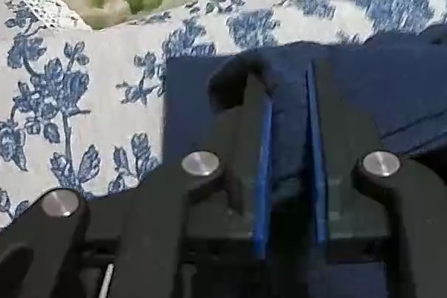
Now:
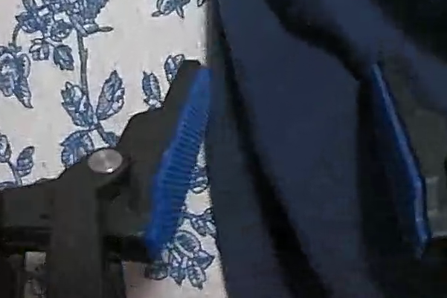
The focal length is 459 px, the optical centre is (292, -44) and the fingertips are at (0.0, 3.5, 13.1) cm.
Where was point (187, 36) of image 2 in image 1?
[149, 119]
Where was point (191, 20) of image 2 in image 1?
[153, 106]
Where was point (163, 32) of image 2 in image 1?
[130, 115]
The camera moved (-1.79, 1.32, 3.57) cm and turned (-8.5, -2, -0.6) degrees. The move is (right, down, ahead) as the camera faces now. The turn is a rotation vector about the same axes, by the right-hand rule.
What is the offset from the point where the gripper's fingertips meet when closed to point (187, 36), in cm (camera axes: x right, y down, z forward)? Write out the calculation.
Match in image 1: (149, 119)
Lens distortion: too large to triangulate
Estimated depth ≈ 13.8 cm
Right of the camera ≈ -3.3 cm
Down from the camera ≈ 2.5 cm
Offset = (right, down, depth) − fingertips = (-3.3, 2.5, 13.8) − (0.0, 3.5, 13.1) = (-3.3, -1.0, 0.7) cm
Between the fingers? maybe
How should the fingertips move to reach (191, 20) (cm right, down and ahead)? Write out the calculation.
Match in image 1: (153, 106)
Lens distortion: too large to triangulate
Estimated depth ≈ 14.2 cm
Right of the camera = (x − centre x) × depth ÷ focal length = (191 − 292) × 14.2 ÷ 459 = -3.1 cm
Down from the camera = (y − centre y) × depth ÷ focal length = (20 − (-44)) × 14.2 ÷ 459 = 2.0 cm
Offset = (right, down, depth) − fingertips = (-3.1, 2.0, 14.2) − (0.0, 3.5, 13.1) = (-3.1, -1.5, 1.1) cm
Between the fingers? no
